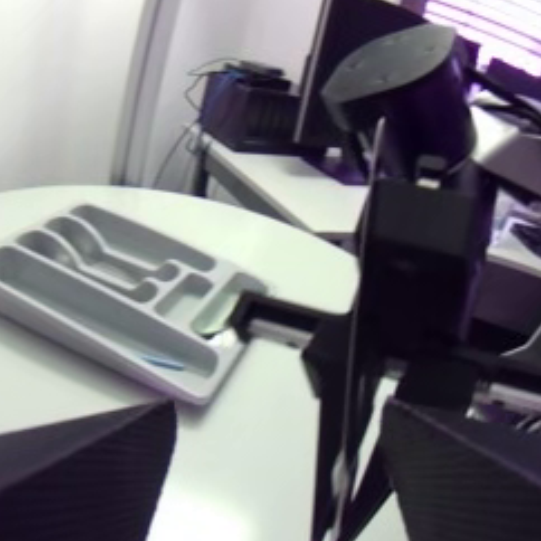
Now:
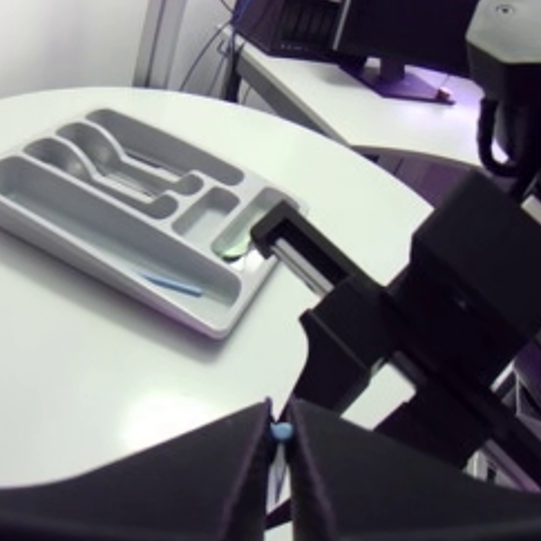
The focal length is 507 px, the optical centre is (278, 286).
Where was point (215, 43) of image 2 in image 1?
[184, 142]
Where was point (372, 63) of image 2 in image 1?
[332, 153]
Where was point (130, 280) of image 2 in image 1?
[119, 355]
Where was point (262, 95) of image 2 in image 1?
[229, 189]
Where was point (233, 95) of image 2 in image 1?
[202, 191]
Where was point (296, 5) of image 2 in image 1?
[258, 101]
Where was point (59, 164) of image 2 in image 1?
[47, 254]
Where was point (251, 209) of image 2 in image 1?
[225, 292]
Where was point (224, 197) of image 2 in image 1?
[200, 283]
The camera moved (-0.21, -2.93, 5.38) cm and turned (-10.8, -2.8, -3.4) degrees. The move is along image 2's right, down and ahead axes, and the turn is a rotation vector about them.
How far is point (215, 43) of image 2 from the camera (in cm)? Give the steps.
Same point in image 1: (184, 142)
Lens distortion: too large to triangulate
Estimated depth ≈ 151.4 cm
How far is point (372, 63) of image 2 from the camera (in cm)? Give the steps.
Same point in image 1: (332, 153)
Lens distortion: too large to triangulate
Estimated depth ≈ 150.5 cm
